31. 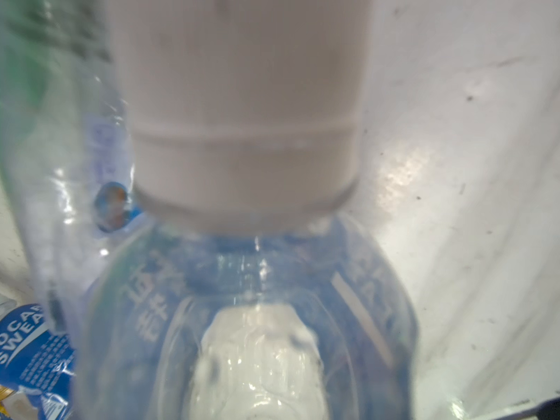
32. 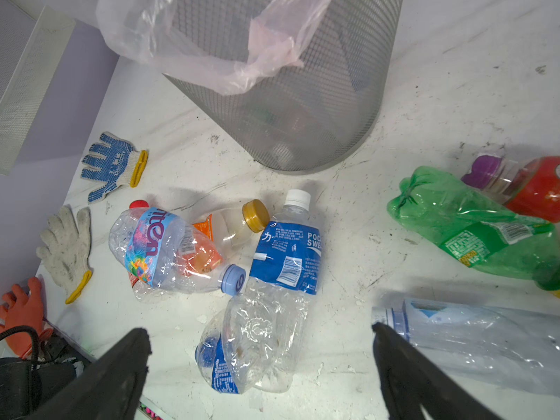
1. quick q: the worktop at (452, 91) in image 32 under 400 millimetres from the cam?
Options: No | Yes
Yes
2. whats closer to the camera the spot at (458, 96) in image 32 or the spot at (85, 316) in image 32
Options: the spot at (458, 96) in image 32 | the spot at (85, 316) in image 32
the spot at (458, 96) in image 32
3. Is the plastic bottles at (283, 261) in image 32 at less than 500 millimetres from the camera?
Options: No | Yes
Yes
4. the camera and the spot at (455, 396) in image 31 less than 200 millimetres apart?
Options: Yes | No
Yes
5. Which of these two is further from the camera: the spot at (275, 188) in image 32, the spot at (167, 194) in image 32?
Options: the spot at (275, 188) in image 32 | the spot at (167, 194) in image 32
the spot at (167, 194) in image 32
